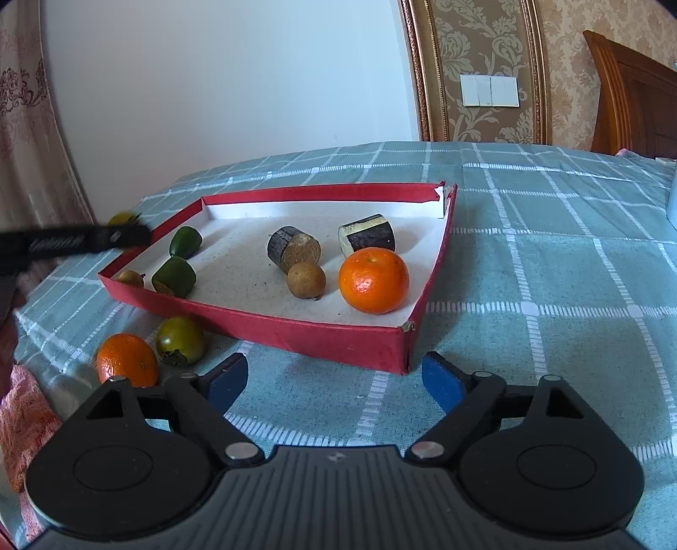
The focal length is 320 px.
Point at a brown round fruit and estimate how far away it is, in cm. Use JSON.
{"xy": [306, 281], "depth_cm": 21.6}
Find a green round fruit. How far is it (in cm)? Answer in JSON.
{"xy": [180, 342], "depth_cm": 18.0}
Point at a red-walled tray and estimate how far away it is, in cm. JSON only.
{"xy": [240, 296], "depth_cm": 24.5}
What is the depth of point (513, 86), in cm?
64.8
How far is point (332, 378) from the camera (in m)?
0.17
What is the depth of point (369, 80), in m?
0.75
